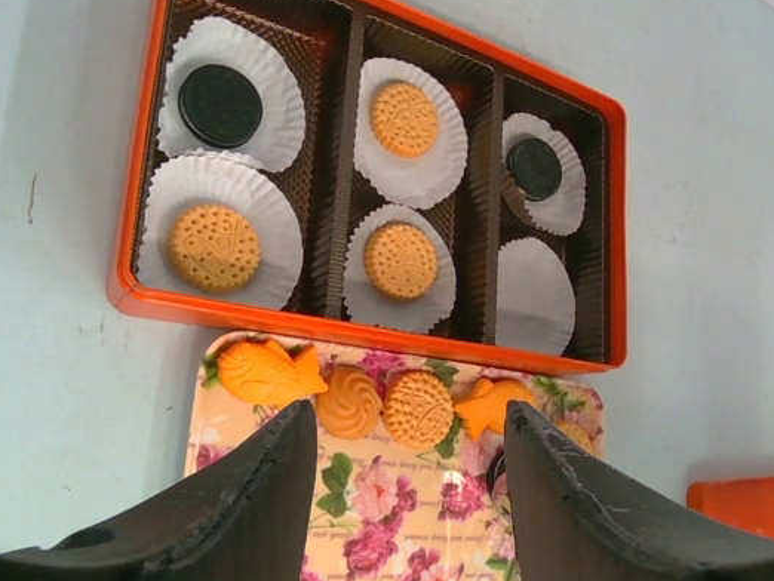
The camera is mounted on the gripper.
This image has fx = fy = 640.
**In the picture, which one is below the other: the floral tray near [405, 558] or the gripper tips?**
the floral tray near [405, 558]

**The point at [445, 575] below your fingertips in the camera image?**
yes

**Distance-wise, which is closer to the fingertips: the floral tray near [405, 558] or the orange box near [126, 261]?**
the orange box

